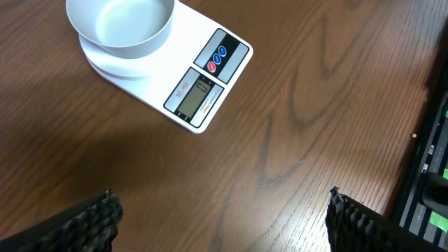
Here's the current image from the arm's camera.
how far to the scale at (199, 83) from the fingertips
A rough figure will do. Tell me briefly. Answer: 23 centimeters away.
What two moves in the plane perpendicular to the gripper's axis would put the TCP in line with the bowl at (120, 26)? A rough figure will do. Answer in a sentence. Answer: Move the gripper 14 centimeters to the left and 6 centimeters up.
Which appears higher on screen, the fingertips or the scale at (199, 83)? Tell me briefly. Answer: The scale at (199, 83) is higher in the picture.
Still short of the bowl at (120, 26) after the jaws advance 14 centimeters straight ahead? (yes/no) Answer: yes
